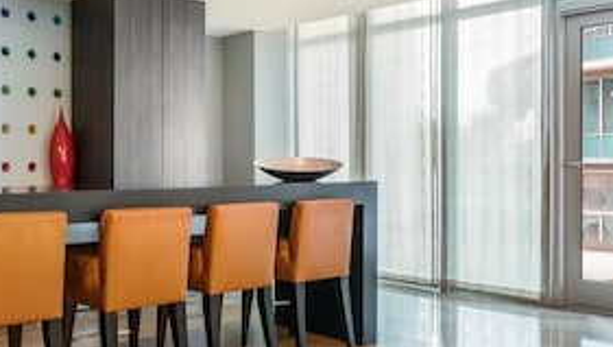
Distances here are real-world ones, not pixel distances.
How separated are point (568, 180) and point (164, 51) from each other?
3.26 meters

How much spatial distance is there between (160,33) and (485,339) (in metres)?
3.15

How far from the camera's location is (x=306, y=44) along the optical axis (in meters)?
7.22

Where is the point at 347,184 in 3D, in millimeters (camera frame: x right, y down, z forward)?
(234, 63, 4344)

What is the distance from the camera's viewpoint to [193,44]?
18.2ft

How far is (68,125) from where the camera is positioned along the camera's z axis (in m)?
5.35

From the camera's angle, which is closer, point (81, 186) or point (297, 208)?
point (297, 208)

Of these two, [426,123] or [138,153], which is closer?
[138,153]

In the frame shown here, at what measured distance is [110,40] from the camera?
498 centimetres

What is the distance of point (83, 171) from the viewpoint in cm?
526

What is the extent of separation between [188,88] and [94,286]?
9.35ft

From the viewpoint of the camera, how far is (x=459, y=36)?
6220mm

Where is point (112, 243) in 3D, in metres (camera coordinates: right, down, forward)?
(-0.83, 0.30, 2.89)

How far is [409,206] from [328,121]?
1.19 metres

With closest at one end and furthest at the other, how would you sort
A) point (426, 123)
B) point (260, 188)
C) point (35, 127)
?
point (260, 188) → point (35, 127) → point (426, 123)

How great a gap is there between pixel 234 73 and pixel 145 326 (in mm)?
3346

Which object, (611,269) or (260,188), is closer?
(260,188)

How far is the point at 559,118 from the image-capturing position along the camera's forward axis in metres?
5.72

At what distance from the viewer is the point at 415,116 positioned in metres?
6.43

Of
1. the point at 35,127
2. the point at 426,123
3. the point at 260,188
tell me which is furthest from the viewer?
the point at 426,123

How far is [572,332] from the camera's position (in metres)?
4.93

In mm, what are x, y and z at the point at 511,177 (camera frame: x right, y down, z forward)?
(1611, 26, 5942)

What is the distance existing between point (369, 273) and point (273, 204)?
1114 mm
